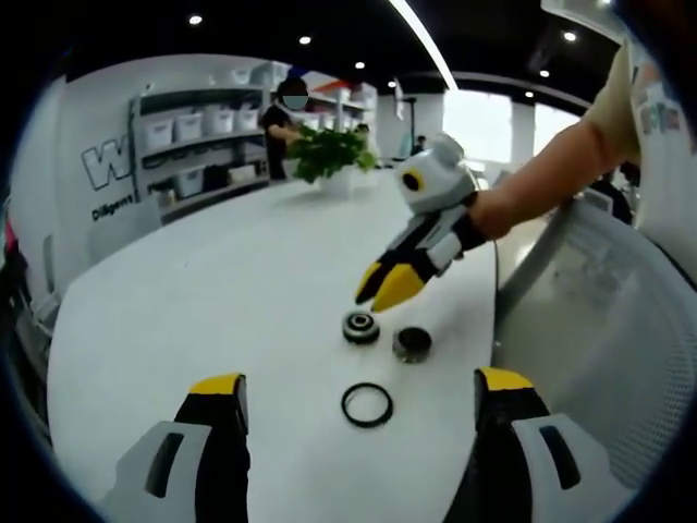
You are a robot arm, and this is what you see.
I'd like to know the distance between pixel (350, 429) and pixel (439, 98). Give it in cm. Round it.
570 centimeters

distance camera pixel (463, 437)
Give it in cm. Round it.
14 centimeters

Measure how far pixel (335, 120) and pixel (248, 408) are from each other. Give it in cm. Round it.
382 centimeters

Taking pixel (271, 129) as the reference, how far behind it is pixel (335, 120) in depth, in cm? Round it.
180 centimeters

If I'm looking through this camera, how far away is pixel (248, 408), in cm? Round it.
17 centimeters

distance pixel (463, 437) and pixel (271, 129)
Give it in cm. Round it.
173 centimeters

Please report the distance between the lens and pixel (309, 214). Give it in cm. Round it.
70 centimeters

